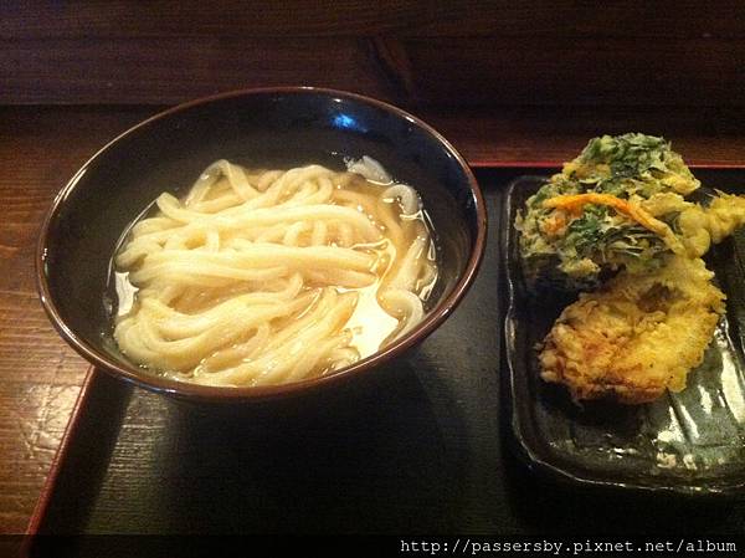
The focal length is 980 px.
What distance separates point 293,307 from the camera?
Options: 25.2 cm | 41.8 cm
41.8 cm
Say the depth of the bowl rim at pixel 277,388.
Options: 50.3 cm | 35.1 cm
35.1 cm
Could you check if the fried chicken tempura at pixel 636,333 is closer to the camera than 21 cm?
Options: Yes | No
No
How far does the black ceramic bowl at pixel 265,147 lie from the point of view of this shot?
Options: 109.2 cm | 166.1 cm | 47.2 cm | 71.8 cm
47.2 cm
